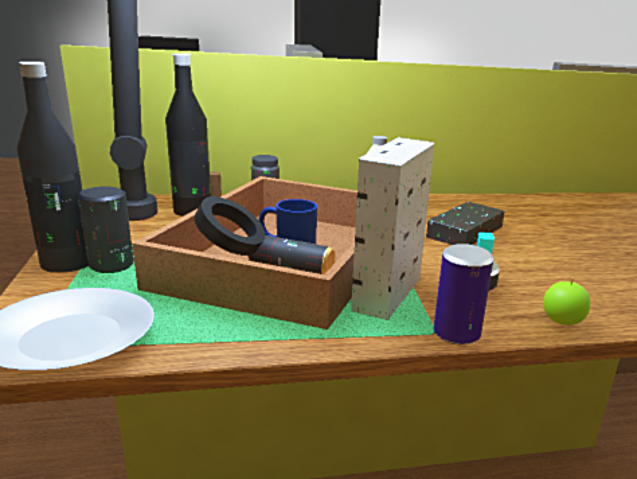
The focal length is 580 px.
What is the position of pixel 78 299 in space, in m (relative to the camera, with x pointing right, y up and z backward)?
(-0.326, -0.083, -0.821)

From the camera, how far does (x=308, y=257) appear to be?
0.90 metres

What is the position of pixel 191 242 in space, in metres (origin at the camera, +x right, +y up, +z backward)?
(-0.207, -0.006, -0.975)

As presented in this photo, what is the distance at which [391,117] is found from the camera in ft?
4.53

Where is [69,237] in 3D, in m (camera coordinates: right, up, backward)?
(-0.375, 0.002, -0.917)

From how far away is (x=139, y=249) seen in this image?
853 mm

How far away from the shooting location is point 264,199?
3.941 ft

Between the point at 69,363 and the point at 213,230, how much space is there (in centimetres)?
26.8

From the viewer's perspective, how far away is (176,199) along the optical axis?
3.872ft

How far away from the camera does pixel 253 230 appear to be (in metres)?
0.92

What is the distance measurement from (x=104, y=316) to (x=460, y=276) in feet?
1.56

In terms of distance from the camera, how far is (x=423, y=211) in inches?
34.46

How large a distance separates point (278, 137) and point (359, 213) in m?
0.65

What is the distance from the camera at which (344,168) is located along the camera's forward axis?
55.65 inches

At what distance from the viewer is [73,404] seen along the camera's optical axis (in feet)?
6.93

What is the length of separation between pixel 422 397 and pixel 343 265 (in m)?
1.05

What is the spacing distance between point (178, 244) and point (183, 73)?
355 mm
